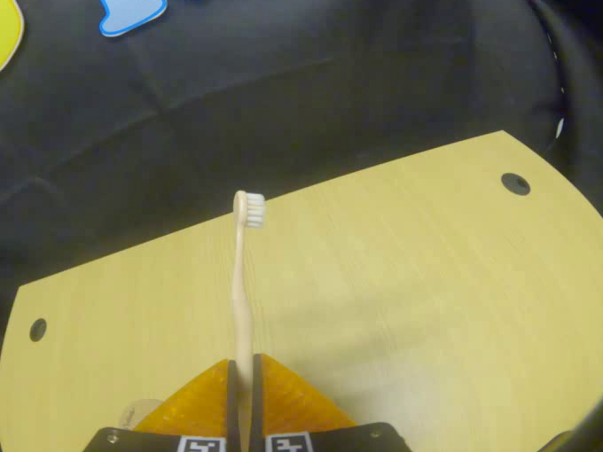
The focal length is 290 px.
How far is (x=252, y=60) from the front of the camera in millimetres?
352

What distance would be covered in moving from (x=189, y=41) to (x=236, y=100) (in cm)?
13.2

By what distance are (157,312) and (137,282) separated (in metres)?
0.079

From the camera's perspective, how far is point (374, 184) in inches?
17.16

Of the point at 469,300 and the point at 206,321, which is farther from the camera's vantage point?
the point at 206,321

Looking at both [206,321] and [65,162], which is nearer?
[206,321]

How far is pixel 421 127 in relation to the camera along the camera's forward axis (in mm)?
516

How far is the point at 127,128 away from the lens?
1.212 ft

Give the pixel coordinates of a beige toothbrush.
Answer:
[241,282]

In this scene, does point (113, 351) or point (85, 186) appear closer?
point (113, 351)

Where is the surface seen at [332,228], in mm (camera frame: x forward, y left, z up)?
(389, -42, -3)

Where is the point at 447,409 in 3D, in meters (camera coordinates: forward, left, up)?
(0.195, -0.156, -0.193)

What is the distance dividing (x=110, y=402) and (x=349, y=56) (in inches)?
26.14

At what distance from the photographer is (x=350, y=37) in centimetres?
35.4

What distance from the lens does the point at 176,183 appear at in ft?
1.544

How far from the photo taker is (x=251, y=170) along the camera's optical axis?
0.494m

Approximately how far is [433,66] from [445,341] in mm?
511

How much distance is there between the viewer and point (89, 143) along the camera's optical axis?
0.361m
